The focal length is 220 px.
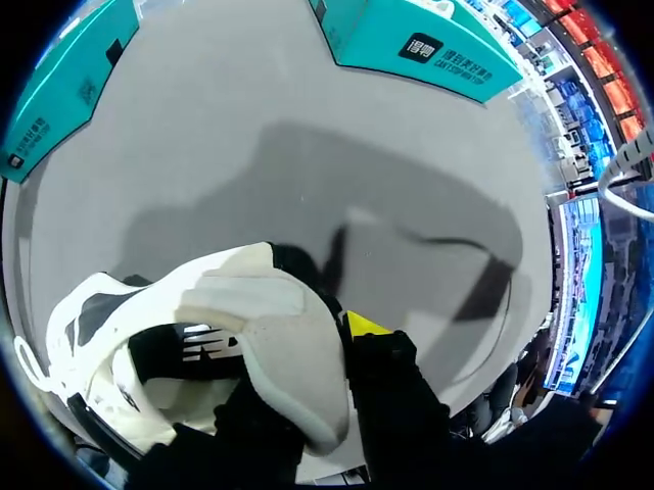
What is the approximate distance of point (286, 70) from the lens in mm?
219

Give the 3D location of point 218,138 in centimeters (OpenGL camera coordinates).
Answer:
(-12.0, 10.2, -19.1)

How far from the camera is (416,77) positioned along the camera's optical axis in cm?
27.1

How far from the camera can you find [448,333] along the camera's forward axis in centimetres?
24.5

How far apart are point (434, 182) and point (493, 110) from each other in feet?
1.182

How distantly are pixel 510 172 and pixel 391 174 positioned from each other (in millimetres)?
337

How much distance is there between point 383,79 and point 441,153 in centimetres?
14.4

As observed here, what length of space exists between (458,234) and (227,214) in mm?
284

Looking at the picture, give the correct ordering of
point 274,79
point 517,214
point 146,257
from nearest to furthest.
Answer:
point 146,257
point 274,79
point 517,214

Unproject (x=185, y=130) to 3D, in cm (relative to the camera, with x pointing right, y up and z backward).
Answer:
(-16.3, 11.7, -18.0)

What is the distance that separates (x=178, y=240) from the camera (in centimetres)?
17.2

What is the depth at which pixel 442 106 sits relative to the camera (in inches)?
11.41

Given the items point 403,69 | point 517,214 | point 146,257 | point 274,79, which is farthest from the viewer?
point 517,214

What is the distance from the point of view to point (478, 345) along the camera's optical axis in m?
0.264

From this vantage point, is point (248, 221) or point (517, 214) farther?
point (517, 214)

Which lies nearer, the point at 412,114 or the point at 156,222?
the point at 156,222

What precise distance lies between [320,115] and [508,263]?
0.398 metres

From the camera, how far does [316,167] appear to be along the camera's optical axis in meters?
0.217

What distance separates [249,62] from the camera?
0.678 feet

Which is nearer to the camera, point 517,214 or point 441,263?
point 441,263

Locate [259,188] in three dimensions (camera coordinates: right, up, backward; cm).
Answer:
(-7.0, 4.5, -19.9)

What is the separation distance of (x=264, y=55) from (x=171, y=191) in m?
0.220

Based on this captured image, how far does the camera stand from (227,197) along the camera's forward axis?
190 mm
